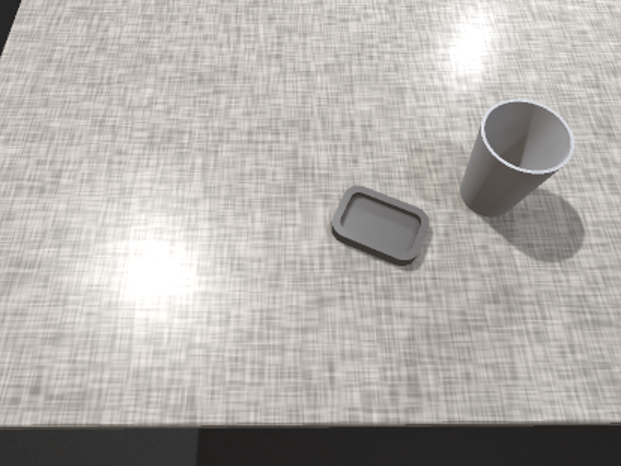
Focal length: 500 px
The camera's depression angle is 65°.
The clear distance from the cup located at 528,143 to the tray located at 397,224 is 5 cm.
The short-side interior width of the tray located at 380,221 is 5 cm.
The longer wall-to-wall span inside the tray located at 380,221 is 7 cm.
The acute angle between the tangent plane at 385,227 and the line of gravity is 90°.
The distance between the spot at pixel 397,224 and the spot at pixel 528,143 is 15 cm.
